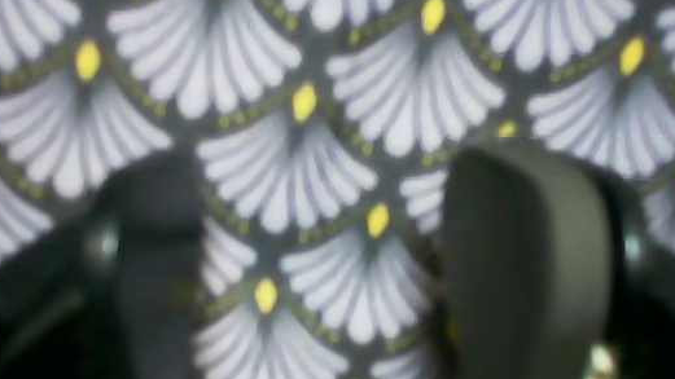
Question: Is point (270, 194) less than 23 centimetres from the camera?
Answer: Yep

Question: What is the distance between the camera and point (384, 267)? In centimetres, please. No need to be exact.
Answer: 14 centimetres

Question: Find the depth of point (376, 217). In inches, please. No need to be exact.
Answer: 5 inches

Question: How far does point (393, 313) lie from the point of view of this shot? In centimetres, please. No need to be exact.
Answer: 14 centimetres

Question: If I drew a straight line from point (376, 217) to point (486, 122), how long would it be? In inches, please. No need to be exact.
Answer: 1 inch

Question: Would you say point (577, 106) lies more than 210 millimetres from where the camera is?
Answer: Nope

